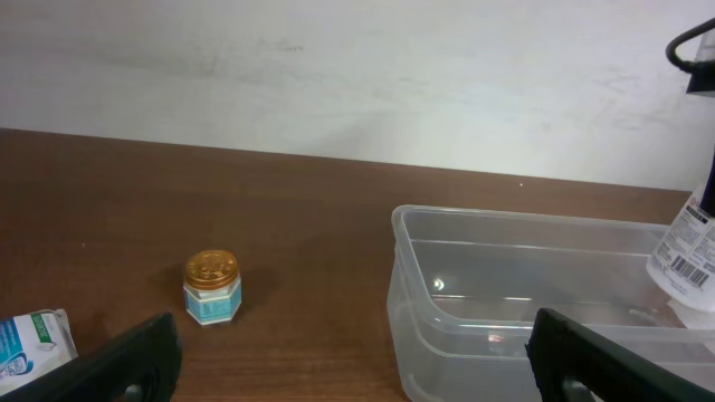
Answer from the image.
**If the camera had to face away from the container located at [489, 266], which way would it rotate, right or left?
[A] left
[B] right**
[A] left

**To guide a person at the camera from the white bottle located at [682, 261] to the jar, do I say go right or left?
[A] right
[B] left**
[B] left

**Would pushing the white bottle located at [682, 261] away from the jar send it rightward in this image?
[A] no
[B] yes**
[B] yes

